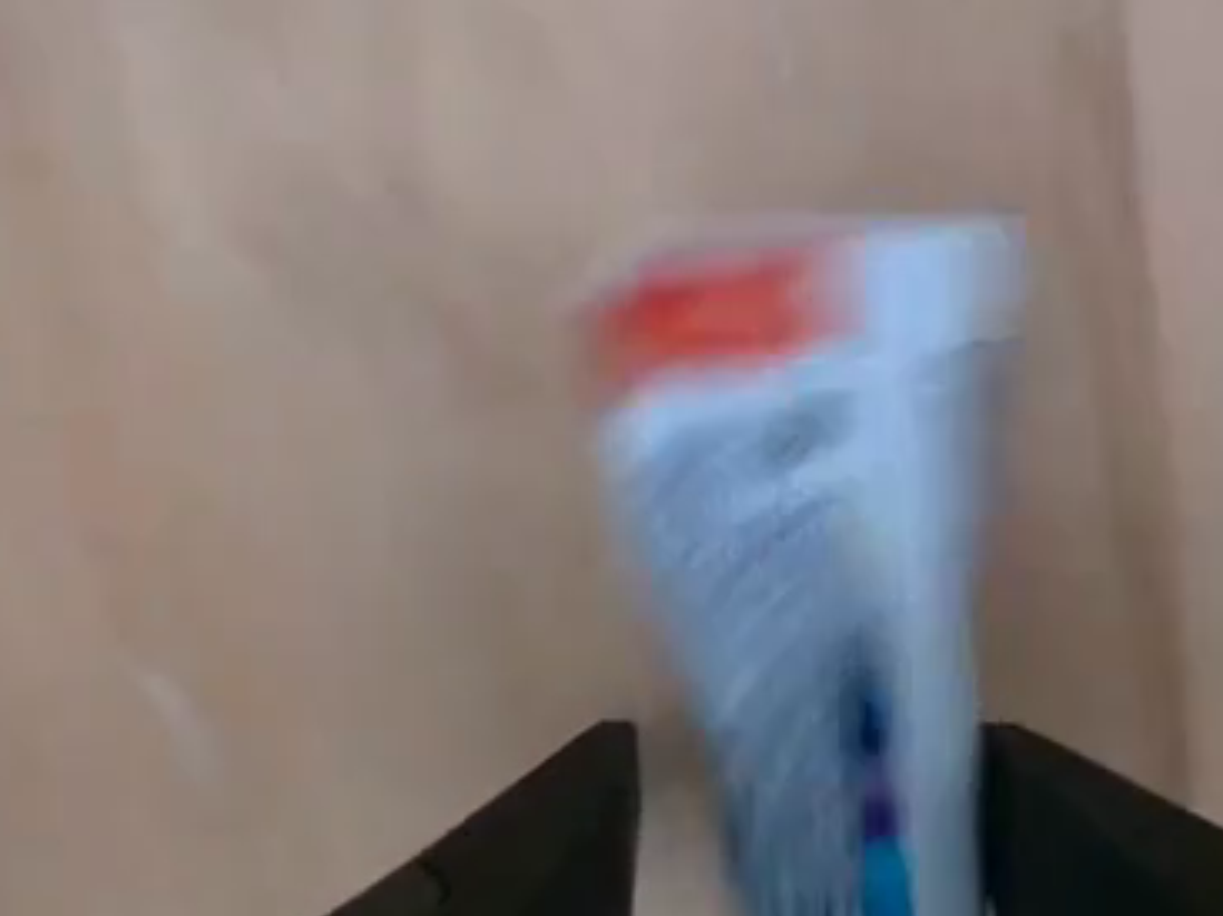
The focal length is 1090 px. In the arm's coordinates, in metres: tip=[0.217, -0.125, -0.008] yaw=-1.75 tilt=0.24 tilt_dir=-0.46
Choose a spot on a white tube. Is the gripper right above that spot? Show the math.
White tube: at (796, 335)
Going straight down, the gripper lands at: (814, 780)
Gap right in the image ≈ -0.005 m
Gap up in the image ≈ 0.042 m
Image right, in the arm's axes = (cos(yaw), sin(yaw)) = (cos(-1.75), sin(-1.75)) = (-0.178, -0.984)
Image up, in the arm's axes = (-sin(yaw), cos(yaw)) = (0.984, -0.178)
Move = gap right * image right + gap up * image up = -0.005 * (-0.178, -0.984) + 0.042 * (0.984, -0.178) = (0.042, -0.003) m
Goal = tip + move = (0.217, -0.125) + (0.042, -0.003) = (0.259, -0.128) m
Length of the move = sqrt(0.042^2 + (-0.003)^2) = 0.042 m
Lined up (within 0.02 m)? 0.042 >= 0.02, so no
